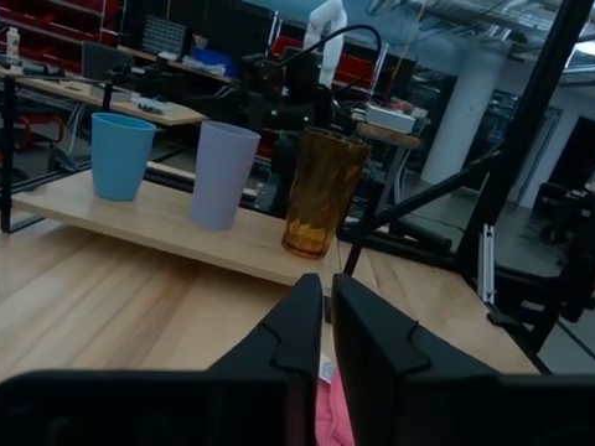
Is the light blue cup at 124,131 narrower than a width of 0.2m? Answer yes or no. Answer: yes
Is the amber cup at 334,155 under 0.1m wide? Answer yes or no. Answer: yes
With the amber cup at 334,155 as the reference, is the light blue cup at 124,131 to its left or right in the image? Answer: left
